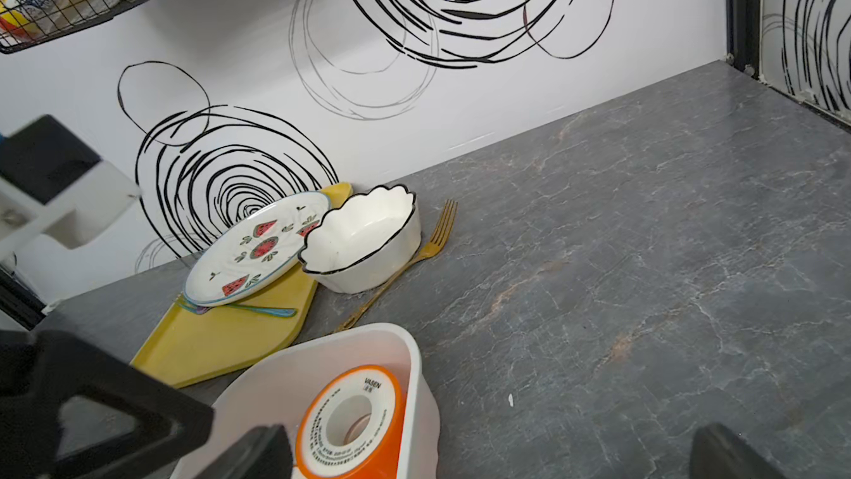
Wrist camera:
- Checking alignment with the gold fork @ (444, 227): does the arm go left or right?
- Left
- From the fingertips, how far forward (along the gripper axis) is the gold fork @ (444, 227)? In m, please.
- 0.358 m
